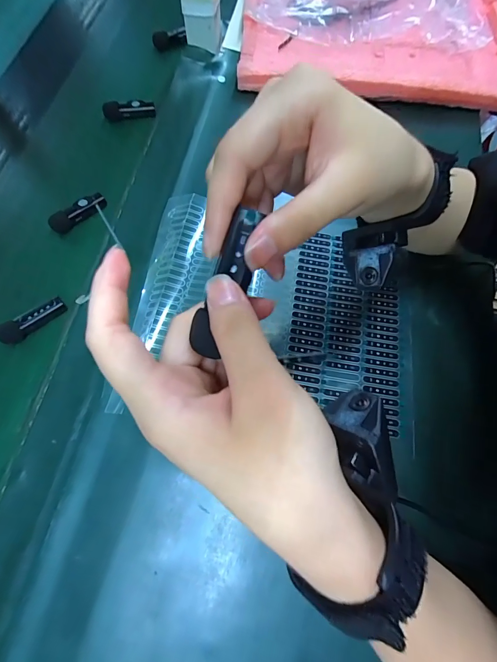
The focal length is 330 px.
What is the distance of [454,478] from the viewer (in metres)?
0.262

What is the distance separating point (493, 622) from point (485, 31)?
60.6 centimetres

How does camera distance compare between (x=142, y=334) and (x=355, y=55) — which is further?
(x=355, y=55)

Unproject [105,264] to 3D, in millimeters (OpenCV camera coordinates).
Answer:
(-54, -25, 126)

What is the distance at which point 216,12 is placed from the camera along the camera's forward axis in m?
0.423

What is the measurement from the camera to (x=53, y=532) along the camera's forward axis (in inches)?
9.94

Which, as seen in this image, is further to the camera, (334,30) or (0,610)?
(334,30)

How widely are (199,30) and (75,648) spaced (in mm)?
654

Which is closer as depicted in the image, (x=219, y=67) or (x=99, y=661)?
(x=99, y=661)

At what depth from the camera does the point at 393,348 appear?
0.321 m

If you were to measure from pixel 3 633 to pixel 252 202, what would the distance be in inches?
12.96

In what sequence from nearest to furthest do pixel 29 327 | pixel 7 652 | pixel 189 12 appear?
pixel 7 652 → pixel 29 327 → pixel 189 12

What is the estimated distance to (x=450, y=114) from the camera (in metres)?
0.441

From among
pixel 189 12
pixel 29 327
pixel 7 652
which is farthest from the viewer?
pixel 189 12

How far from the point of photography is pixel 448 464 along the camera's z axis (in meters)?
0.268

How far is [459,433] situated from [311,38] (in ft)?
1.702

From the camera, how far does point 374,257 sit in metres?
0.212

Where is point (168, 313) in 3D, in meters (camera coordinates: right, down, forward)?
(-0.074, -0.016, 0.308)

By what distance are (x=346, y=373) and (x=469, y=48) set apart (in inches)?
18.94

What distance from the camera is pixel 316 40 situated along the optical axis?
1.478 feet

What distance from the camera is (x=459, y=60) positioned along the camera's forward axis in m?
0.456

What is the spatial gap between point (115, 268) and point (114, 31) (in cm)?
112.7

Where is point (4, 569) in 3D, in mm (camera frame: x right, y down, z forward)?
(-181, 177, 246)
